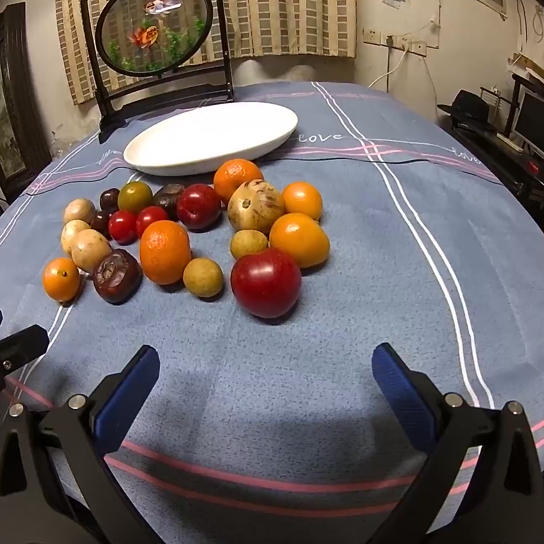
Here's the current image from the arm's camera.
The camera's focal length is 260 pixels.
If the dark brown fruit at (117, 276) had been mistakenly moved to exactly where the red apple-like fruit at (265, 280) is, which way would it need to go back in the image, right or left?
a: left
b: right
a
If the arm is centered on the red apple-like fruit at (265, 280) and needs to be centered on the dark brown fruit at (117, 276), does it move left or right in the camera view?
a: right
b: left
b
